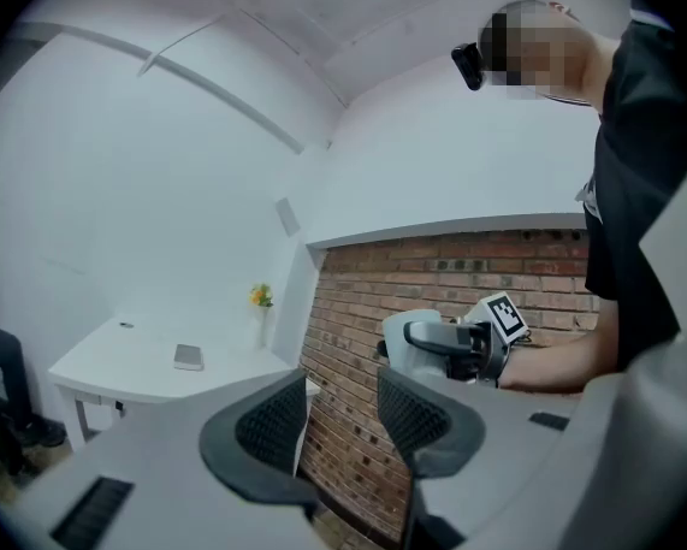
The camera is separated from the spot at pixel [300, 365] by 97.9 cm.
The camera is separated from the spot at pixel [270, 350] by 87.8 cm.
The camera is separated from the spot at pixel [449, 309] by 57.6 cm.
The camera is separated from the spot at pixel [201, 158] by 72.8 cm.
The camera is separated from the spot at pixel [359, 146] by 100.8 cm.
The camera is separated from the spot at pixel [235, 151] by 85.5 cm.
